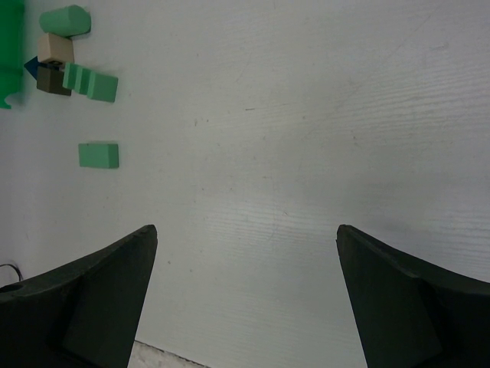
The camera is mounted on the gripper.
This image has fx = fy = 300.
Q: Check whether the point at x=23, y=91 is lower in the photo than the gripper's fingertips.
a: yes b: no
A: b
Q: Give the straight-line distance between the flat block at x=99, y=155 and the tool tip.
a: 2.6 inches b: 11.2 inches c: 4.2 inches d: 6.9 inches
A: b
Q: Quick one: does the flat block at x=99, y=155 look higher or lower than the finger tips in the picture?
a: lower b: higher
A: b
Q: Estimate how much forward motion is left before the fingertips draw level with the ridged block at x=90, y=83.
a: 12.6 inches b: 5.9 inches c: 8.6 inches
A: c
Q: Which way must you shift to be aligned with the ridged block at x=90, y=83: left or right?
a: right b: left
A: b
